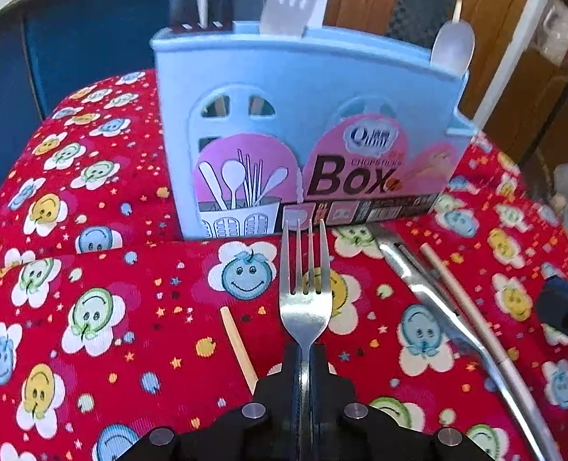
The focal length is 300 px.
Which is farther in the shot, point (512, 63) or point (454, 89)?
point (512, 63)

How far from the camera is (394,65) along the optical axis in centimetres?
11.2

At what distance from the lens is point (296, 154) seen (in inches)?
5.47

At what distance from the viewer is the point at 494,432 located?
0.098 m

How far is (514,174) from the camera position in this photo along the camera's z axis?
0.287m

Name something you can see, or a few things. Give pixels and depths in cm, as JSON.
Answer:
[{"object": "metal fork", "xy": [307, 296], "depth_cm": 13.4}, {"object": "spoon", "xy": [453, 48], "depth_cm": 15.6}, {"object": "tablecloth", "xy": [121, 330], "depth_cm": 12.4}, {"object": "blue utensil box", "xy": [305, 89], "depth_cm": 11.6}]

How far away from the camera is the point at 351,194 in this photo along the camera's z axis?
16.8 centimetres

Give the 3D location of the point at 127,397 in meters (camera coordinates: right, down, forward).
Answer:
(-0.072, 0.070, 0.104)

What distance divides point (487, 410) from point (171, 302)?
0.173 metres

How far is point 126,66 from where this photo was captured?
619 mm

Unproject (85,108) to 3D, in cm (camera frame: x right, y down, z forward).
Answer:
(-23.6, -15.3, 27.7)

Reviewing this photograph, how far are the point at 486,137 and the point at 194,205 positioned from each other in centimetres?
38.6

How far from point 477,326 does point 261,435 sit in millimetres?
135

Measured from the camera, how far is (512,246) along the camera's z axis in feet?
0.627

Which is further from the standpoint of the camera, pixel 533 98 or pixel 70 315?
pixel 533 98

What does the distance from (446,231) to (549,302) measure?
96 mm

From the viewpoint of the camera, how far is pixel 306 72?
4.35 inches

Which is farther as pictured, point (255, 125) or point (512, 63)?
point (512, 63)
